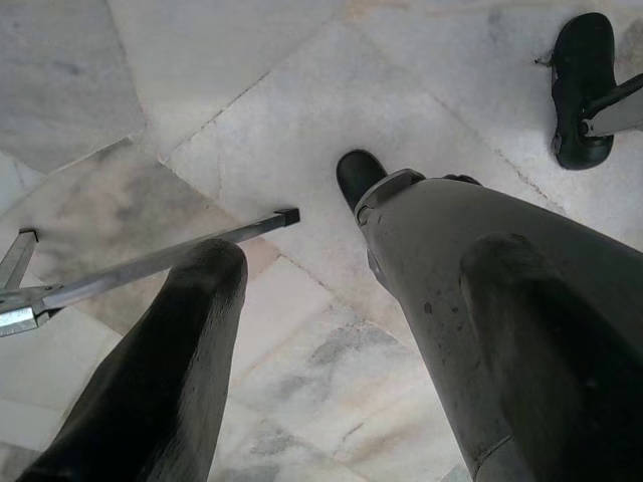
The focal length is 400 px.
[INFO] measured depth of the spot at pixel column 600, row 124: 481 millimeters.
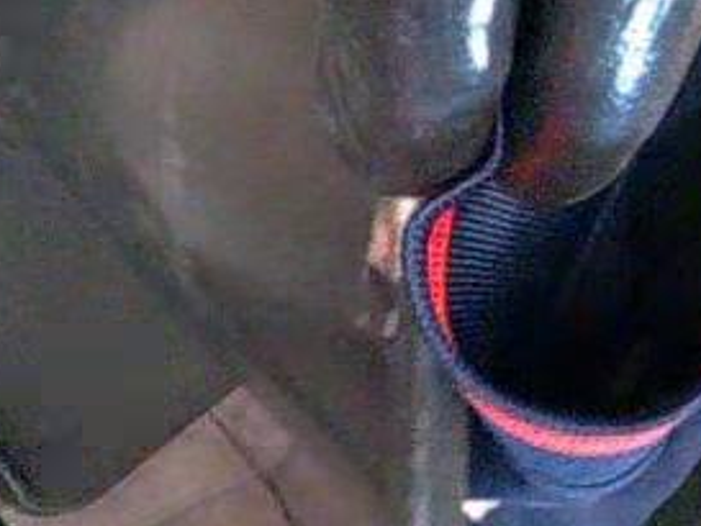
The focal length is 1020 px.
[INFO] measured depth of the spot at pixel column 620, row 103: 70 millimeters.
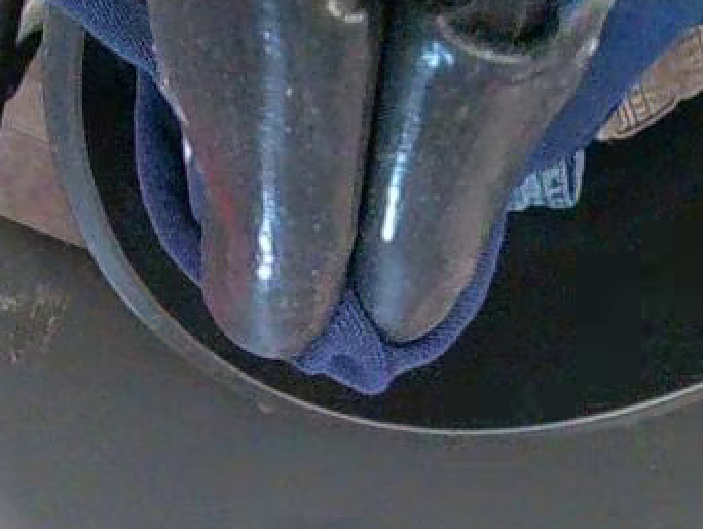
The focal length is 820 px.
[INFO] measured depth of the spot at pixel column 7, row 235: 356 millimeters.
